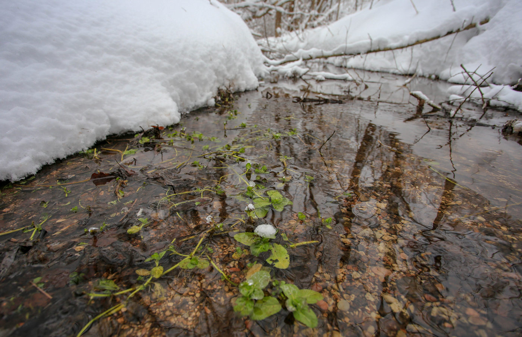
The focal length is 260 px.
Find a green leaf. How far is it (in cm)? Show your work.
Position in the image: (265, 308)
Opposite edges: (250, 317), (278, 301)
Size in pixels = sqrt((278 - 250)^2 + (317 - 301)^2) = 32 px
True size ≈ 3.6 cm
Depth = focal length * true size / size in pixels = 260 * 3.6 / 32 = 29.2 cm
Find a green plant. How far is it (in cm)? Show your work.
Position in the image: (271, 300)
Opposite edges: (239, 291), (320, 299)
Size in pixels = sqrt((320 - 239)^2 + (299 - 291)^2) = 81 px
True size ≈ 9.3 cm
Depth = focal length * true size / size in pixels = 260 * 9.3 / 81 = 29.9 cm
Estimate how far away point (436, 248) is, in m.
0.359
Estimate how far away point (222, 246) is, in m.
0.363
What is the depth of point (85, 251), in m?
0.339
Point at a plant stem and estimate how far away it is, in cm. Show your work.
Position in the image: (221, 271)
Opposite edges: (205, 254), (235, 286)
Size in pixels = sqrt((235 - 205)^2 + (286 - 254)^2) = 44 px
True size ≈ 5.5 cm
Depth = focal length * true size / size in pixels = 260 * 5.5 / 44 = 32.5 cm
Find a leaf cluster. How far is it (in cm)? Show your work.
Position in the image: (265, 246)
Opposite edges: (237, 233), (289, 262)
Size in pixels = sqrt((289 - 237)^2 + (262 - 233)^2) = 60 px
True size ≈ 8.2 cm
Depth = focal length * true size / size in pixels = 260 * 8.2 / 60 = 35.5 cm
